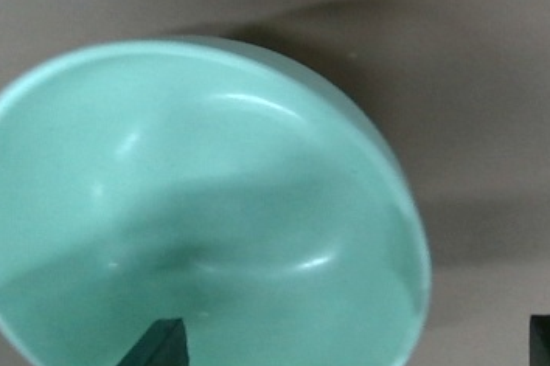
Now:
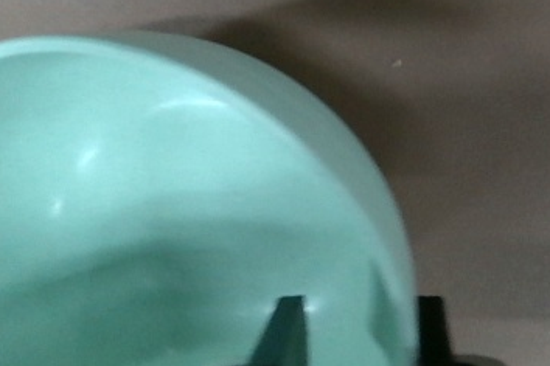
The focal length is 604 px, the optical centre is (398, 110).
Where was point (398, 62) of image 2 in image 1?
[363, 55]
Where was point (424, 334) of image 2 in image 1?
on the gripper
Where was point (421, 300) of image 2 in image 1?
on the gripper
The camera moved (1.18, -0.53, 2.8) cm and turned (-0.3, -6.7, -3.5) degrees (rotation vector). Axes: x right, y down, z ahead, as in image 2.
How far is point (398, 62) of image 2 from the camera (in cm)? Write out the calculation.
In image 1: (363, 55)
Lens distortion: small
Corrected for the turn = (363, 55) rotated by (0.3, 6.7, 3.5) degrees = (437, 52)
Shift in x = 437 − 398 = 39 px
Pixels from centre = 437 − 398 = 39 px
Depth = (focal length × move right − pixels from centre × move ahead) ÷ shift = (604 × 1.18 − 39 × 2.8) ÷ 39 = (712.72 − 109.2) ÷ 39 = 603.52 ÷ 39 = 15.5 cm
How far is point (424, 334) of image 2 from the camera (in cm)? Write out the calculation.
In image 1: it moves with the camera, so can't triangulate
Depth by eye ≈ 13.7 cm
